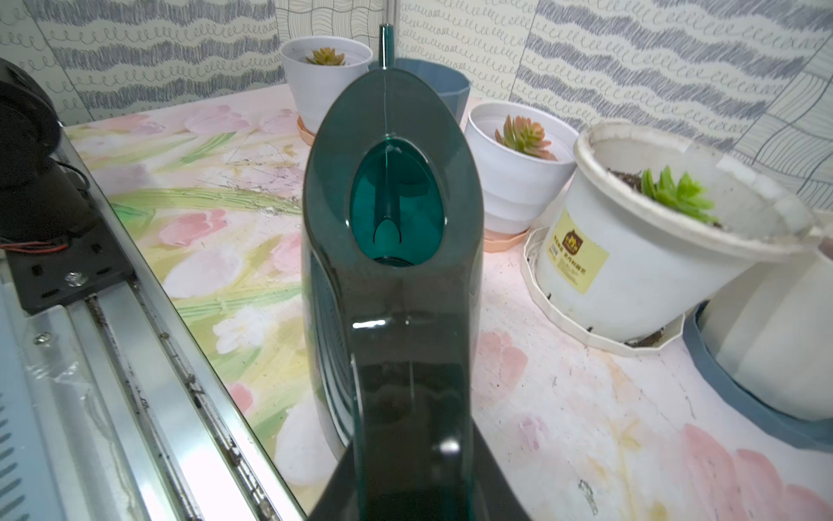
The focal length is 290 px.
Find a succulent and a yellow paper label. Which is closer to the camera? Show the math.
Succulent: at (325, 57), depth ≈ 42.5 cm
Yellow paper label: at (577, 255), depth ≈ 26.0 cm
Depths: 26.0 < 42.5
Answer: yellow paper label
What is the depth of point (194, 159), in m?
0.417
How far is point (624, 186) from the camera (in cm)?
20.1
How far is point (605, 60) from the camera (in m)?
0.558
